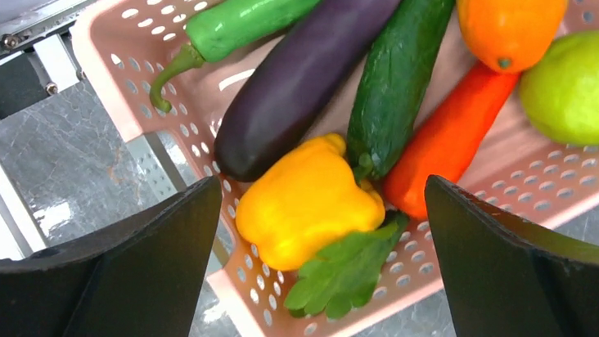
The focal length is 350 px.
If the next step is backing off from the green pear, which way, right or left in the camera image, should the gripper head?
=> left
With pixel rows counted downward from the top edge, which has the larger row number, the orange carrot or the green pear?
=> the orange carrot
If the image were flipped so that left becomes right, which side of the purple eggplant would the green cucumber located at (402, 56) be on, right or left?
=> left
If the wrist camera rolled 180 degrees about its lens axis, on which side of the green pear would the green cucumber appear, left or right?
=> right
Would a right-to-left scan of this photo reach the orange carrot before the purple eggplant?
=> yes
